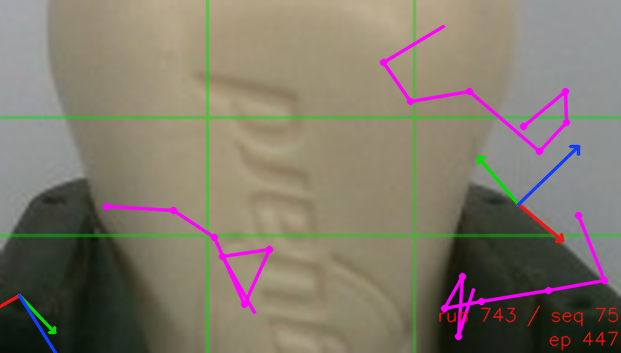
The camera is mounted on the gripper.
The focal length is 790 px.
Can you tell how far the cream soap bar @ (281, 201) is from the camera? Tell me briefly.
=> 7.7 centimetres or so.
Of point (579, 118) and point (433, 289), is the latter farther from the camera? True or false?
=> false
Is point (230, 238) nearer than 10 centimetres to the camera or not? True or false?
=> true
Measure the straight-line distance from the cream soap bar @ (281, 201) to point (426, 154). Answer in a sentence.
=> I get 1.5 centimetres.
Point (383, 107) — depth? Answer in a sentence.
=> It's about 7.8 centimetres away.
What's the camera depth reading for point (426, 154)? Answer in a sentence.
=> Its depth is about 8.1 centimetres.
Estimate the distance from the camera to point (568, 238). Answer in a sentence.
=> I'd estimate 17.8 centimetres.
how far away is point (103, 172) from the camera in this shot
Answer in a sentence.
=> It's 8.0 centimetres away.
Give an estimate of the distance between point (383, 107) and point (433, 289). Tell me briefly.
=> roughly 2.2 centimetres
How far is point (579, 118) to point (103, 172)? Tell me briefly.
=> ~13.4 centimetres
